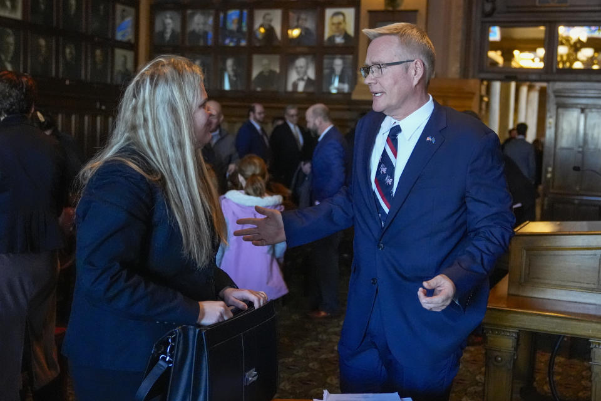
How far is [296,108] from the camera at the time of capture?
9.22 metres

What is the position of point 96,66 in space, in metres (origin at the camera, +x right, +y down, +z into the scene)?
(-3.14, -2.06, 10.20)

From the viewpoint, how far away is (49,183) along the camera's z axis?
3225 mm

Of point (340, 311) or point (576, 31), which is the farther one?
point (576, 31)

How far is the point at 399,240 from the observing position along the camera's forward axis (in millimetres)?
2418

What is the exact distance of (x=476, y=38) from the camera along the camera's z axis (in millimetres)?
10367

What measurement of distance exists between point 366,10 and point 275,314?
9.08m

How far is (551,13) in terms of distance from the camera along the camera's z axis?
9.98m

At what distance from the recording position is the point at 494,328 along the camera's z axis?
313 centimetres

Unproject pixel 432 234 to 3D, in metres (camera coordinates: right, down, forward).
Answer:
(0.48, 0.12, 2.39)

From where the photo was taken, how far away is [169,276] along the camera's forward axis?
1.96 meters

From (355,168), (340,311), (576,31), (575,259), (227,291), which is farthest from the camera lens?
(576,31)

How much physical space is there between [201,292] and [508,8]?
9.42 metres

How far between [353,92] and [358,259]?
8.24m

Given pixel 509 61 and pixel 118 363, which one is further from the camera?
pixel 509 61

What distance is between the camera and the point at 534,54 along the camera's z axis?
10234mm

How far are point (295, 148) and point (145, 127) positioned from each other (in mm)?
7059

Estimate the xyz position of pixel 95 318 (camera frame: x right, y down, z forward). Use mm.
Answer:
(-585, 337, 1891)

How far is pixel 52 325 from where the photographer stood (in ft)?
11.2

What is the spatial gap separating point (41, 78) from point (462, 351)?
319 inches

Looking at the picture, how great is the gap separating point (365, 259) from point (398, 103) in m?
0.60

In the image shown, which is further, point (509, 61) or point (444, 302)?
point (509, 61)

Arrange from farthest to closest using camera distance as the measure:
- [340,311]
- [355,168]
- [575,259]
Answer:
[340,311]
[575,259]
[355,168]
